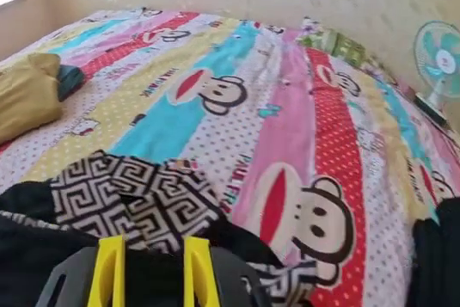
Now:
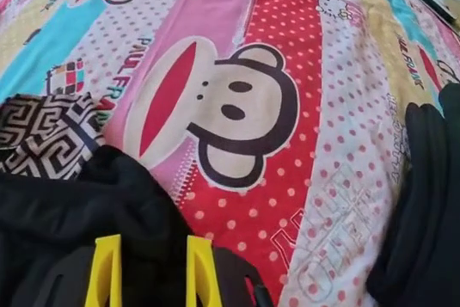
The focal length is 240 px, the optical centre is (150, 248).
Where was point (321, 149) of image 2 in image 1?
[368, 259]
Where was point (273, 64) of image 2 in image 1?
[336, 194]
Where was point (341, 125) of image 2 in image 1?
[378, 241]
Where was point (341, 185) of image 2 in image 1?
[380, 283]
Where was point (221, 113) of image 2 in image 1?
[311, 231]
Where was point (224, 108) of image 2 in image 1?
[312, 228]
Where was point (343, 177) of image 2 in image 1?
[381, 277]
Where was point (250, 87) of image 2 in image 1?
[325, 212]
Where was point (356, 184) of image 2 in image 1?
[388, 281]
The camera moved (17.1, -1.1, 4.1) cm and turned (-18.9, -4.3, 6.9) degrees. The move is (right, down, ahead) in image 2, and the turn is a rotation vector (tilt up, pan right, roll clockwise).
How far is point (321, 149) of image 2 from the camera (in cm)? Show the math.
In image 1: (368, 259)
Lens distortion: too large to triangulate
Depth by eye ≈ 18.9 cm
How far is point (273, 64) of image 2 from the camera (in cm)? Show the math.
In image 1: (336, 194)
Lens distortion: too large to triangulate
Depth by eye ≈ 21.0 cm
